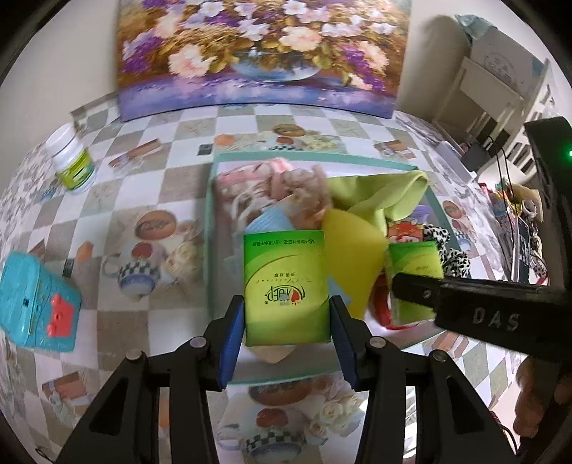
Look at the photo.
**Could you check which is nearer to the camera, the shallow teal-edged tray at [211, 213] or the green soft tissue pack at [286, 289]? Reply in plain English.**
The nearer one is the green soft tissue pack.

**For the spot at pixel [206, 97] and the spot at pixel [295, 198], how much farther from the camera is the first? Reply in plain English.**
Roughly 14.5 centimetres farther from the camera.

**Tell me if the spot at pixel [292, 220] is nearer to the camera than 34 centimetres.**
yes

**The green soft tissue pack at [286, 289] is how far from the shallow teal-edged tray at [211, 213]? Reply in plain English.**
That's roughly 12.3 centimetres.

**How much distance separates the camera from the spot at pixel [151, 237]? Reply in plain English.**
That's 20.2 centimetres.

